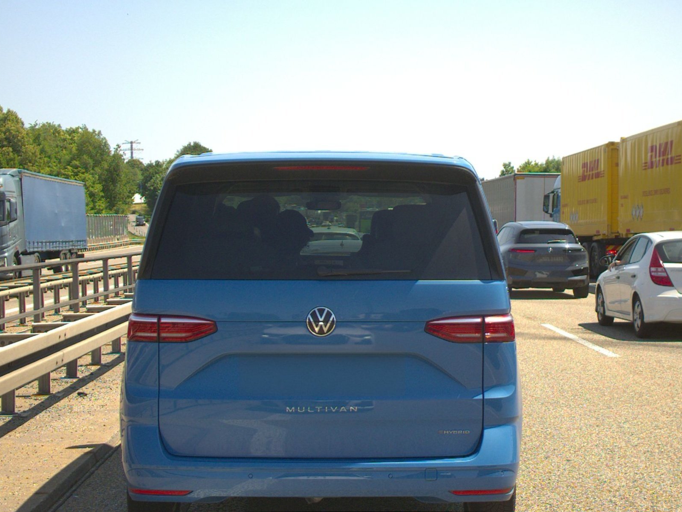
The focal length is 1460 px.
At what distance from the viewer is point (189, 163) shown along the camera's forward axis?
23.0ft

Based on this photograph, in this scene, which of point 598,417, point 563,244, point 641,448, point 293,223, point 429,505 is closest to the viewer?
point 429,505

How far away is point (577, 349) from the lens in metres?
18.1

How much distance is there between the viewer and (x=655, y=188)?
122ft

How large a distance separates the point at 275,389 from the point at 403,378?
56cm

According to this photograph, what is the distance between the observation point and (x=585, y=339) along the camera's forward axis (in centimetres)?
1969

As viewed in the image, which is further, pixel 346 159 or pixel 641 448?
pixel 641 448

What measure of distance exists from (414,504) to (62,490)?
8.44 feet

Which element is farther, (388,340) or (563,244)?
(563,244)

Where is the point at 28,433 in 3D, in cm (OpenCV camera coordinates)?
(-218, 123, 1019)

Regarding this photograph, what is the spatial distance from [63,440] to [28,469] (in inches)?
47.4

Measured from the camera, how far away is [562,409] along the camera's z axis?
12.3 m

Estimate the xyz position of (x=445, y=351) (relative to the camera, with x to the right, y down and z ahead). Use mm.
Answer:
(453, 413, 6338)

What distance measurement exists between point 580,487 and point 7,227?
43411mm

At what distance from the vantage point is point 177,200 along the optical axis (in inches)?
256

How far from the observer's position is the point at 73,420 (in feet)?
35.8

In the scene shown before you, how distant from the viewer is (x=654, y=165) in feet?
123

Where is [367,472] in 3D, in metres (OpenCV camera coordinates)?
(0.12, 0.93, 6.32)

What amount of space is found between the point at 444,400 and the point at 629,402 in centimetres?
668

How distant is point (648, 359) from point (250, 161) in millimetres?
10827

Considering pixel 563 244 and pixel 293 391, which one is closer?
pixel 293 391

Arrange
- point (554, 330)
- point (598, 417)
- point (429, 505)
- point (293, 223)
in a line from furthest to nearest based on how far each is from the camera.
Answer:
point (554, 330), point (598, 417), point (293, 223), point (429, 505)

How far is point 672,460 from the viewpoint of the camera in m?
9.67
